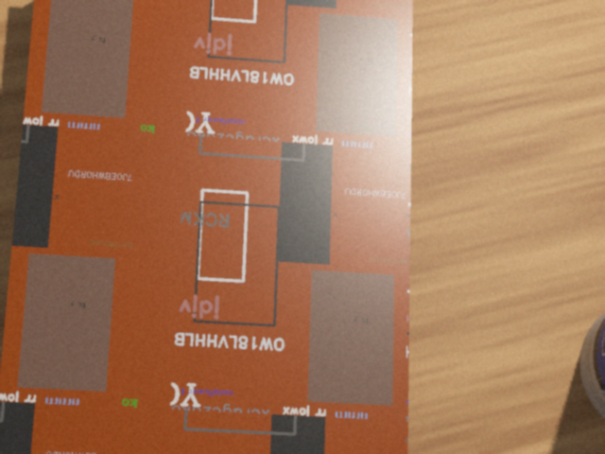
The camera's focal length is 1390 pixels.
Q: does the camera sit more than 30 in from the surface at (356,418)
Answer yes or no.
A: no
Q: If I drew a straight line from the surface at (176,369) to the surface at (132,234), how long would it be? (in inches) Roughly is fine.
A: About 2 in apart.
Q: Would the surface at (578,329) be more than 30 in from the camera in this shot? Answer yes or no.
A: no
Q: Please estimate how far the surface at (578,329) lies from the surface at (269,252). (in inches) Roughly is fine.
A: Approximately 5 in.
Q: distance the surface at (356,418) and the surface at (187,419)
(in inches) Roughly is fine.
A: Approximately 2 in.
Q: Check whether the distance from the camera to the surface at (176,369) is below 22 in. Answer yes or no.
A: yes
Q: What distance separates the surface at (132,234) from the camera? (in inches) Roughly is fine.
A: Depth: 18 in.
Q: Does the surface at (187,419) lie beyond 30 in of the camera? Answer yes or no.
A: no
